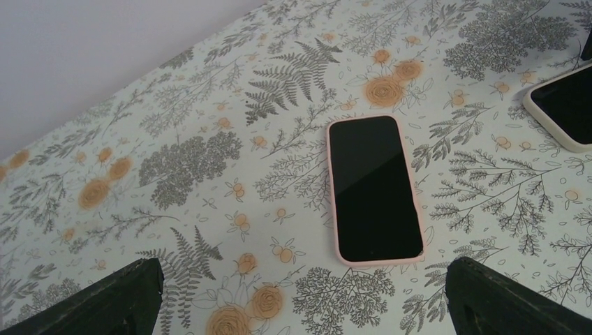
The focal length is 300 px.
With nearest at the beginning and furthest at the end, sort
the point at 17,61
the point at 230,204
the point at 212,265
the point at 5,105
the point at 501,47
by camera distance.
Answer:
the point at 212,265
the point at 230,204
the point at 501,47
the point at 17,61
the point at 5,105

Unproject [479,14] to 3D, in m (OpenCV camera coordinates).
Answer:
(0.226, -0.188, 0.369)

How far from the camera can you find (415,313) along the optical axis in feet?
0.775

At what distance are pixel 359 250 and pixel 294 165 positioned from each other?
11.3 cm

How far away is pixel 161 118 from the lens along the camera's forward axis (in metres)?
0.397

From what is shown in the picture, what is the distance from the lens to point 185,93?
41.1 centimetres

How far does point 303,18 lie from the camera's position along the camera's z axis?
43.4 centimetres

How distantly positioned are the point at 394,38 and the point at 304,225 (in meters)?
0.263

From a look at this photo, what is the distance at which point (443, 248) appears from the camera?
0.833 feet

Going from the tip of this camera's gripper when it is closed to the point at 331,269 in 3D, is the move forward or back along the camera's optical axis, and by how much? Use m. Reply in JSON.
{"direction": "forward", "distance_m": 0.170}

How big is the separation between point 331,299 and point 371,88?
0.230 m

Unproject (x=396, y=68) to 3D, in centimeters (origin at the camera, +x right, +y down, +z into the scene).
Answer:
(11.8, -11.6, 35.5)

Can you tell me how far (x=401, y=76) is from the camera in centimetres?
34.9

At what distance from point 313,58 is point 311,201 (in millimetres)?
197

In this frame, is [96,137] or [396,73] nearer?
[396,73]

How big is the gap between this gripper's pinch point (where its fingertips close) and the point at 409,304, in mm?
185

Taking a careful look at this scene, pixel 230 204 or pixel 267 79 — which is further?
pixel 267 79

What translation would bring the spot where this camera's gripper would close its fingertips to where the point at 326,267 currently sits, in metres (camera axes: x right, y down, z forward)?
(0.024, 0.055, 0.171)

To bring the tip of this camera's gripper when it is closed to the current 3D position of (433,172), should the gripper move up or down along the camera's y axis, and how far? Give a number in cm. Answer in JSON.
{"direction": "up", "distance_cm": 2.9}

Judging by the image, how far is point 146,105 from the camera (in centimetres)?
41.6

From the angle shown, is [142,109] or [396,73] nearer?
[396,73]

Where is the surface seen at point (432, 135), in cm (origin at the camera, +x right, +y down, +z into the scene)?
(13.7, -3.1, 30.6)

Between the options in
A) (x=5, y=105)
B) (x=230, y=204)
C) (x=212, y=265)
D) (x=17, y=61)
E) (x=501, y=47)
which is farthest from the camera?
(x=5, y=105)

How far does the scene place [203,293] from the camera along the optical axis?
278 mm

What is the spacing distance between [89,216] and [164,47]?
0.856 ft

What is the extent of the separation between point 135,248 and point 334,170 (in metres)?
0.222

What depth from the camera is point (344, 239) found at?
265 mm
